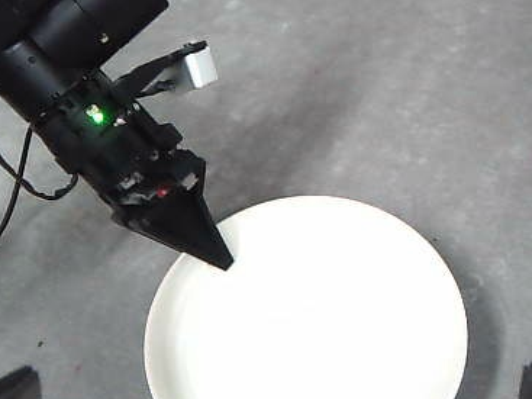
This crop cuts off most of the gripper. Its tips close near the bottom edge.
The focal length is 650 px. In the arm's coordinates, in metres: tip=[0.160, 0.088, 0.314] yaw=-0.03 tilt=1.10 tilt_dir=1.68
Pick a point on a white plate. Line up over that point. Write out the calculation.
White plate: at (312, 347)
Where the gripper would land: below the picture
Error right in the picture ≈ -0.046 m
Error up in the picture ≈ 0.169 m
Picture right, in the arm's axes = (cos(yaw), sin(yaw)) = (cos(-0.03), sin(-0.03)) = (1.000, -0.030)
Picture up, in the arm's axes = (-sin(yaw), cos(yaw)) = (0.030, 1.000)
Move = error right · picture right + error up · picture up = -0.046 · (1.000, -0.030) + 0.169 · (0.030, 1.000) = (-0.041, 0.170) m
Target = tip + move = (0.160, 0.088) + (-0.041, 0.170) = (0.119, 0.258) m
Distance to move = √((-0.041)² + 0.170²) = 0.175 m
Lined up before moving (within 0.02 m)? 0.175 ≥ 0.02, so no
